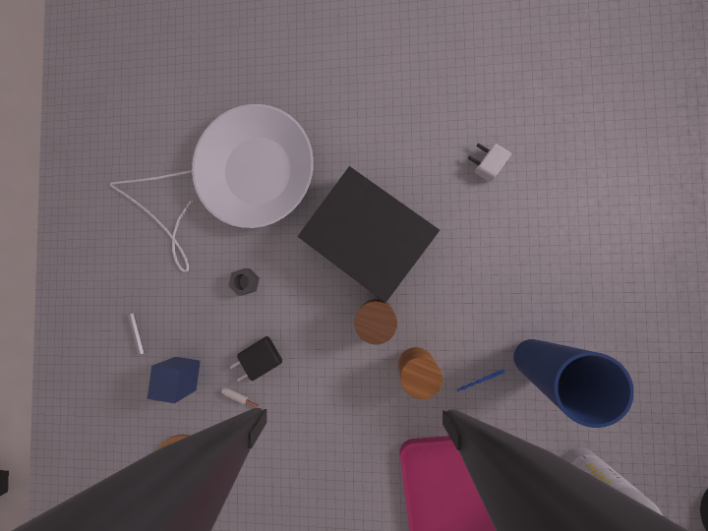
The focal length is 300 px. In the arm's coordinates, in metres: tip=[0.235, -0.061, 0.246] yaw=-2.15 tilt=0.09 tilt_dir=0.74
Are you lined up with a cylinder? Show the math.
Cylinder: at (376, 322)
Spot straight below the gripper: (372, 323)
Gap right in the picture ~ 0.004 m
Gap up in the picture ~ 0.001 m
Picture right, in the arm's axes = (cos(yaw), sin(yaw)) = (cos(-2.15), sin(-2.15)) = (-0.547, -0.837)
Picture up, in the arm's axes = (-sin(yaw), cos(yaw)) = (0.837, -0.547)
Move = gap right * picture right + gap up * picture up = 0.004 * (-0.547, -0.837) + 0.001 * (0.837, -0.547) = (-0.001, -0.004) m
Target = tip + move = (0.235, -0.061) + (-0.001, -0.004) = (0.234, -0.065) m
Length of the move = sqrt((-0.001)**2 + (-0.004)**2) = 0.004 m
Lined up (within 0.02 m)? 0.004 < 0.02, so yes
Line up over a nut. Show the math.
Nut: at (236, 281)
Spot straight below the gripper: (372, 323)
Gap right in the picture ~ -0.183 m
Gap up in the picture ~ 0.045 m
Picture right, in the arm's axes = (cos(yaw), sin(yaw)) = (cos(-2.15), sin(-2.15)) = (-0.547, -0.837)
Picture up, in the arm's axes = (-sin(yaw), cos(yaw)) = (0.837, -0.547)
Move = gap right * picture right + gap up * picture up = -0.183 * (-0.547, -0.837) + 0.045 * (0.837, -0.547) = (0.138, 0.129) m
Target = tip + move = (0.235, -0.061) + (0.138, 0.129) = (0.373, 0.068) m
Length of the move = sqrt(0.138**2 + 0.129**2) = 0.189 m
Lined up before the move (within 0.02 m)? 0.189 >= 0.02, so no
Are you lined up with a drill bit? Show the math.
Drill bit: at (484, 379)
Spot straight below the gripper: (372, 323)
Gap right in the picture ~ 0.137 m
Gap up in the picture ~ -0.072 m
Picture right, in the arm's axes = (cos(yaw), sin(yaw)) = (cos(-2.15), sin(-2.15)) = (-0.547, -0.837)
Picture up, in the arm's axes = (-sin(yaw), cos(yaw)) = (0.837, -0.547)
Move = gap right * picture right + gap up * picture up = 0.137 * (-0.547, -0.837) + (-0.072) * (0.837, -0.547) = (-0.135, -0.075) m
Target = tip + move = (0.235, -0.061) + (-0.135, -0.075) = (0.100, -0.136) m
Length of the move = sqrt((-0.135)**2 + (-0.075)**2) = 0.154 m
Lined up (within 0.02 m)? 0.154 >= 0.02, so no
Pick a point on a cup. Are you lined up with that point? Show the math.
Cup: at (580, 383)
Spot straight below the gripper: (372, 323)
Gap right in the picture ~ 0.218 m
Gap up in the picture ~ -0.058 m
Picture right, in the arm's axes = (cos(yaw), sin(yaw)) = (cos(-2.15), sin(-2.15)) = (-0.547, -0.837)
Picture up, in the arm's axes = (-sin(yaw), cos(yaw)) = (0.837, -0.547)
Move = gap right * picture right + gap up * picture up = 0.218 * (-0.547, -0.837) + (-0.058) * (0.837, -0.547) = (-0.168, -0.151) m
Target = tip + move = (0.235, -0.061) + (-0.168, -0.151) = (0.067, -0.212) m
Length of the move = sqrt((-0.168)**2 + (-0.151)**2) = 0.226 m
Lined up (within 0.02 m)? 0.226 >= 0.02, so no
